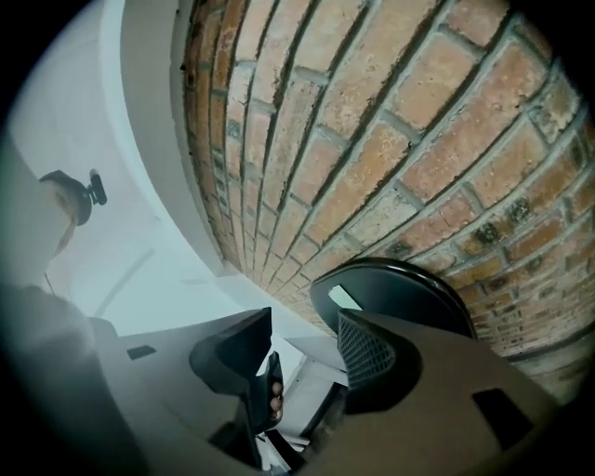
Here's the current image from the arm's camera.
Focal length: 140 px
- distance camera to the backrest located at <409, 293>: 160 millimetres
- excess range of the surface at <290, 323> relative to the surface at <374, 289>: 729 millimetres
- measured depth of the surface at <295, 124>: 153 millimetres
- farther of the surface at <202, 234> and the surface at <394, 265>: the surface at <202, 234>
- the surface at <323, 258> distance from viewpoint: 318 millimetres
